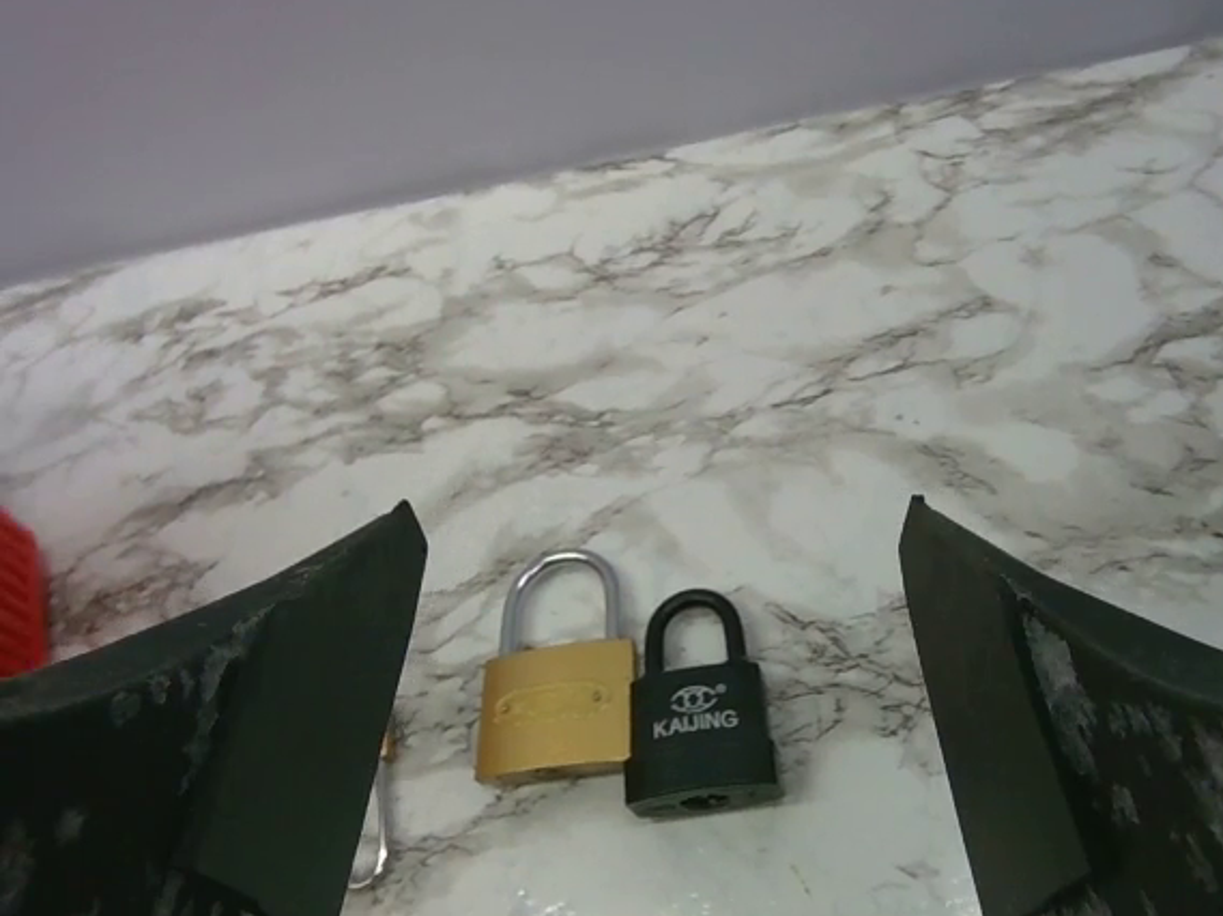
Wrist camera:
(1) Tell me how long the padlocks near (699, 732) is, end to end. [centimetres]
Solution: approx. 9 cm
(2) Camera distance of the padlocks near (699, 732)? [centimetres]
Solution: approx. 31 cm
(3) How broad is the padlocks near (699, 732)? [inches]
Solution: approx. 2 in
